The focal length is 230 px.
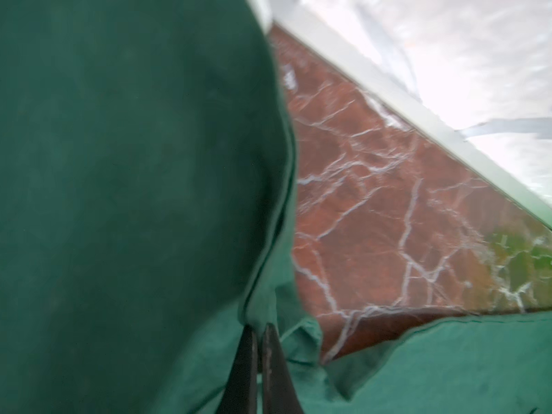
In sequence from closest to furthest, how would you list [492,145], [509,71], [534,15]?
1. [534,15]
2. [509,71]
3. [492,145]

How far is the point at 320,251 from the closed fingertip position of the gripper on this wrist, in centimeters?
7.1

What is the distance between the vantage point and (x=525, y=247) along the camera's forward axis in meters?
0.257

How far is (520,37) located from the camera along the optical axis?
150 millimetres

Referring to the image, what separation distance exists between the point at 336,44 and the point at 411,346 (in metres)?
0.217

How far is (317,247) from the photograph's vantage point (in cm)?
15.0

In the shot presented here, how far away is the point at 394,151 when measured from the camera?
17.6cm

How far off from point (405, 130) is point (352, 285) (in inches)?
4.51

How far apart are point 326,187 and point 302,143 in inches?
1.21

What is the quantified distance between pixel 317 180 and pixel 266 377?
10.7 cm

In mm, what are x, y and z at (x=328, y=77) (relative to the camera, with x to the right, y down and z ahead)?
(33, -78, 151)

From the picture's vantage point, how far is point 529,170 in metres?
0.266

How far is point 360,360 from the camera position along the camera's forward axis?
0.155 m

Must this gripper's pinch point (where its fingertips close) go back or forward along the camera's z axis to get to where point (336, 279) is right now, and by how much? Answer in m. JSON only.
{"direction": "forward", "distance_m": 0.063}

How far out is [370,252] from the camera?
0.554ft

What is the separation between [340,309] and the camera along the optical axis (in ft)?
0.519

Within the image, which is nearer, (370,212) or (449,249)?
(370,212)

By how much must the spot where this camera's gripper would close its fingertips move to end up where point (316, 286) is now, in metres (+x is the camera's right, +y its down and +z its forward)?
(0.033, -0.003, 0.056)

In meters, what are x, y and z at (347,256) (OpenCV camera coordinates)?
(0.048, 0.031, 0.160)

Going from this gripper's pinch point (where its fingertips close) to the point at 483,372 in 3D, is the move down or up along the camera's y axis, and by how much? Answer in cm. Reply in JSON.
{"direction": "down", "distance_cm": 9.1}

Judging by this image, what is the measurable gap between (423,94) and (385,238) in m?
0.127

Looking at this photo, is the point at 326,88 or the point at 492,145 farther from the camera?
the point at 492,145

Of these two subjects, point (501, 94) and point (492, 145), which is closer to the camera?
point (501, 94)

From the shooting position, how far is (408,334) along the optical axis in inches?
6.86

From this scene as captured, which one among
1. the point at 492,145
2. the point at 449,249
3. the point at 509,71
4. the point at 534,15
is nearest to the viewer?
the point at 534,15

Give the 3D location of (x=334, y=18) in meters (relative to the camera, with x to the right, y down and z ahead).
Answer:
(0.040, -0.124, 0.166)

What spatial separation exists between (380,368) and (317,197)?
112 mm
